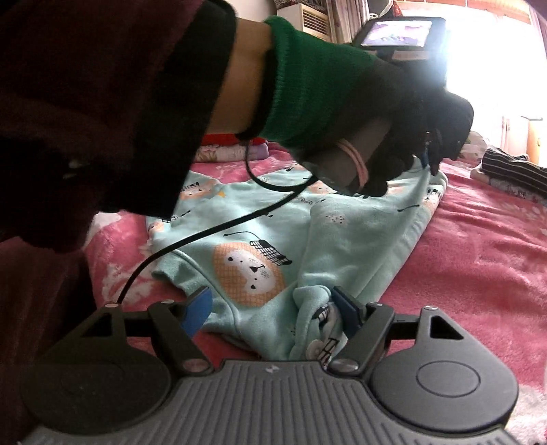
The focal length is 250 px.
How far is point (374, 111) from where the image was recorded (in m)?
0.132

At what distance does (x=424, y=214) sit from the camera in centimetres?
23.6

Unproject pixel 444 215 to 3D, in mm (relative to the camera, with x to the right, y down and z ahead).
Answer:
(211, -19, 256)

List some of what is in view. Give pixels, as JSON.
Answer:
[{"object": "black cable", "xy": [204, 233]}]

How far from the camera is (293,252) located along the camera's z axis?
0.217 m

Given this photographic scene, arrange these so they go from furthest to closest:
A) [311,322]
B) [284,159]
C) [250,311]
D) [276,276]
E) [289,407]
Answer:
[284,159] > [276,276] > [250,311] > [311,322] > [289,407]

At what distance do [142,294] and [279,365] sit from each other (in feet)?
0.526

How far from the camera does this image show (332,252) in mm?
186

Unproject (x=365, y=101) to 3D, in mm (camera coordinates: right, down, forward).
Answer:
(55, -75, 127)

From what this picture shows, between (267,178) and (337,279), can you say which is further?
(267,178)

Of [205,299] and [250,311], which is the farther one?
[250,311]

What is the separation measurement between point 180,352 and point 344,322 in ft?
0.252

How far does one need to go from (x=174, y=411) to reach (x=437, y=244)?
250 millimetres

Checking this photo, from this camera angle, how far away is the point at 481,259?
0.579ft

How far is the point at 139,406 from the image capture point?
3.9 centimetres

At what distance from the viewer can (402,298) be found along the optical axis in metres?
0.165

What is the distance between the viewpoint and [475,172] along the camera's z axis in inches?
14.11

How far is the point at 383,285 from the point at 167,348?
15.4cm
